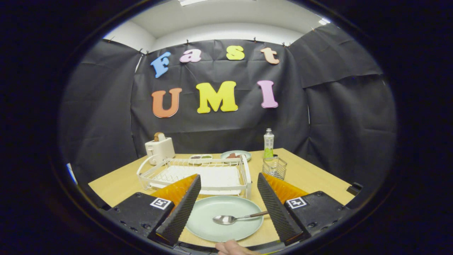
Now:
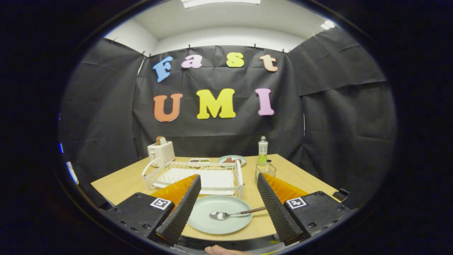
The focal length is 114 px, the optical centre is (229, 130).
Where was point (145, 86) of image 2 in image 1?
[143, 83]
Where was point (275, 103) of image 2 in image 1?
[278, 95]
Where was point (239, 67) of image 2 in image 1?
[239, 60]
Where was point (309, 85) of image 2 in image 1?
[312, 77]
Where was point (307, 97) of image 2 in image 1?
[311, 89]
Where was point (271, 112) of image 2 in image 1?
[275, 104]
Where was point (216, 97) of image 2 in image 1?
[216, 91]
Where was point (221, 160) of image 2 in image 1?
[224, 155]
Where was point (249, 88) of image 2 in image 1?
[251, 81]
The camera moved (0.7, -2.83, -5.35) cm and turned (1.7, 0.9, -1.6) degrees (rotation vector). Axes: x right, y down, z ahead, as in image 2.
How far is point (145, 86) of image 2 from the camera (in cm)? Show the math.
Same point in image 1: (143, 83)
Lens distortion: too large to triangulate
Depth ≈ 84.3 cm
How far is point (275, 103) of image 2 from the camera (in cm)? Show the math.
Same point in image 1: (278, 95)
Lens distortion: too large to triangulate
Depth ≈ 100.2 cm
